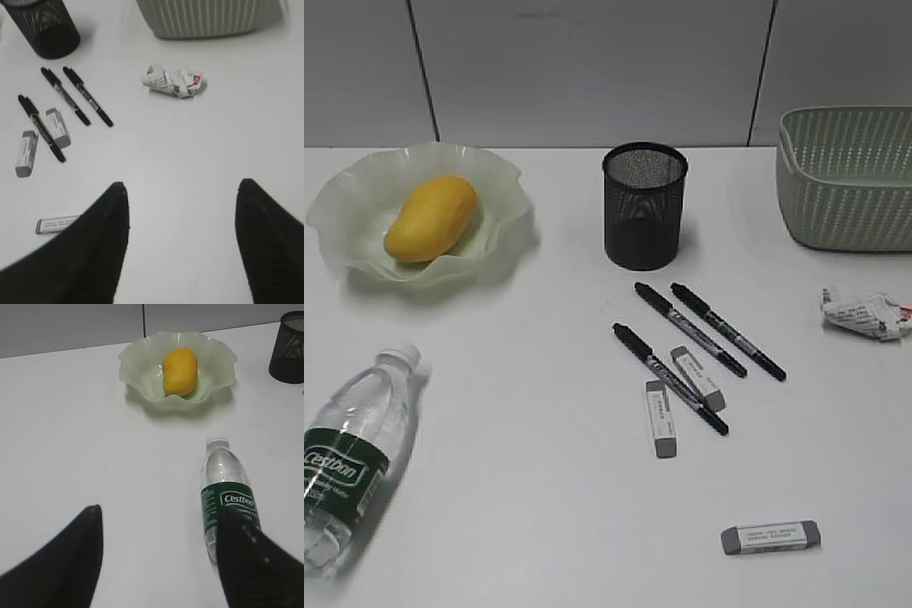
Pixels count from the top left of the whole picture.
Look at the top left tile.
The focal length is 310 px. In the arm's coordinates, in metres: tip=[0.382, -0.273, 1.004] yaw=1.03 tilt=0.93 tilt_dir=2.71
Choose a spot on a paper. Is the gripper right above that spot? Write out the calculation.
Paper: pixel (172, 81)
Where the gripper would land: (211, 267)
Error right in the image ≈ -0.038 m
Error up in the image ≈ 0.229 m
Image right, in the arm's axes = (cos(yaw), sin(yaw)) = (cos(1.03), sin(1.03)) = (0.515, 0.857)
Image up, in the arm's axes = (-sin(yaw), cos(yaw)) = (-0.857, 0.515)
Move = error right × image right + error up × image up = -0.038 × (0.515, 0.857) + 0.229 × (-0.857, 0.515) = (-0.216, 0.085) m
Target = tip + move = (0.382, -0.273) + (-0.216, 0.085) = (0.166, -0.188) m
Length of the move = √((-0.216)² + 0.085²) = 0.232 m
Lined up (within 0.02 m)? 0.232 ≥ 0.02, so no
